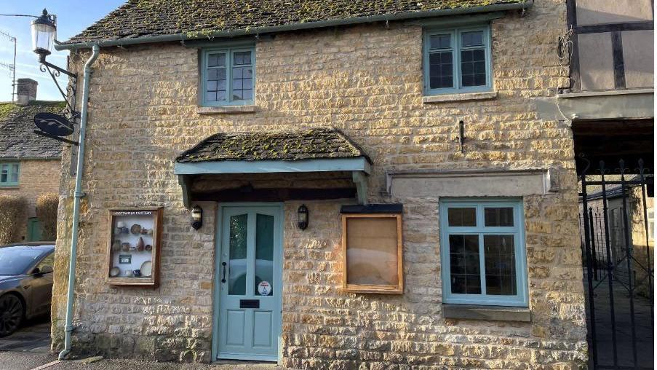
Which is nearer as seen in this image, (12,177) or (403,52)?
(403,52)

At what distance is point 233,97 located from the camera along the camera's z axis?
685 centimetres

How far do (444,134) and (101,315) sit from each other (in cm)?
607

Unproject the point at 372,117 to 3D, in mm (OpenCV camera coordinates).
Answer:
(675, -1024, 6289)

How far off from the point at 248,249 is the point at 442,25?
4540 mm

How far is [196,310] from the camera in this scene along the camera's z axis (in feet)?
20.9

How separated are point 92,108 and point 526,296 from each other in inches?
294

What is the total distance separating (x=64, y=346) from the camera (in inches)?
261

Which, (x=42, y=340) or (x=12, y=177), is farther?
(x=12, y=177)

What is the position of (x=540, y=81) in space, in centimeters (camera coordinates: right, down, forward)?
(303, -148, 589)

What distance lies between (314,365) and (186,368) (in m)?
1.89

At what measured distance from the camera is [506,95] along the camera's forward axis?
19.6 ft

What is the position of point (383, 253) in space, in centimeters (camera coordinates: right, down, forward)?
(79, 99, 597)

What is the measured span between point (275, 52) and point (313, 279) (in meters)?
3.66

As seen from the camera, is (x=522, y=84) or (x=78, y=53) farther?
(x=78, y=53)

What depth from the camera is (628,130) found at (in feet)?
20.3

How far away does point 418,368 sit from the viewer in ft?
18.7

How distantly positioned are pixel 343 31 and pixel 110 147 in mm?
4302

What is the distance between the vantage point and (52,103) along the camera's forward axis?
2075 cm

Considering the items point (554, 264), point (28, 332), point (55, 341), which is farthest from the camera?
point (28, 332)

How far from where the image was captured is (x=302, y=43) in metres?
6.68

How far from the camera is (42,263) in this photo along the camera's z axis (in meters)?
8.64

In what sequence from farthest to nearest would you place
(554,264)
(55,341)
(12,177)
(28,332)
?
(12,177)
(28,332)
(55,341)
(554,264)
